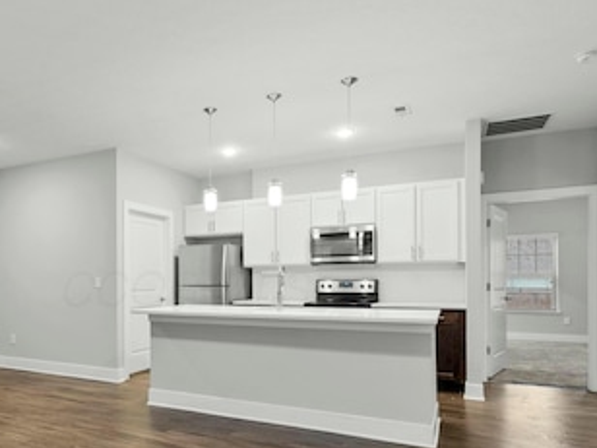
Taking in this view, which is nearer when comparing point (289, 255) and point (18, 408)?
point (18, 408)

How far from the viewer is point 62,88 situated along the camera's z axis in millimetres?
3817

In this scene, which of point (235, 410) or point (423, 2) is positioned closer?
point (423, 2)

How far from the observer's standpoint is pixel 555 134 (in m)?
6.14

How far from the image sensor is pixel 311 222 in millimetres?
6355

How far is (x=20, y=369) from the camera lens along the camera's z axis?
564 cm

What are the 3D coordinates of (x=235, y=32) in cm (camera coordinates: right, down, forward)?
(-44, -119, 326)

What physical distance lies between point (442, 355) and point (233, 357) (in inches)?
97.7

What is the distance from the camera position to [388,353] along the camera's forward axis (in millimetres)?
3675

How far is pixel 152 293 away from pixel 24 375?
1.92m

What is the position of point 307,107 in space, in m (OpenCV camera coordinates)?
(0.01, -1.02, 4.75)

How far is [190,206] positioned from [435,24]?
14.2 ft

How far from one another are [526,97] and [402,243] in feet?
5.99

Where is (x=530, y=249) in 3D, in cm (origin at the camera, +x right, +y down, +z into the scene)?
(404, 57, 1022)

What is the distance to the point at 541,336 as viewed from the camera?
9.96m

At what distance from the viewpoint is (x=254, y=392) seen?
3.94 metres

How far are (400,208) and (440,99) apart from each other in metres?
1.50

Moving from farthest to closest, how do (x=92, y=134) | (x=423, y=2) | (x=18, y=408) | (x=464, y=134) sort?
(x=464, y=134)
(x=92, y=134)
(x=18, y=408)
(x=423, y=2)

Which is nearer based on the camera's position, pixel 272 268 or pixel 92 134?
pixel 92 134

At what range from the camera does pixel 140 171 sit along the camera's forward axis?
19.7 feet

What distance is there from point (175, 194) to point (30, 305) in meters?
2.50

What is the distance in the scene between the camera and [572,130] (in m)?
6.10

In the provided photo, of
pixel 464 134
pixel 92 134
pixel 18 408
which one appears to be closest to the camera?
pixel 18 408
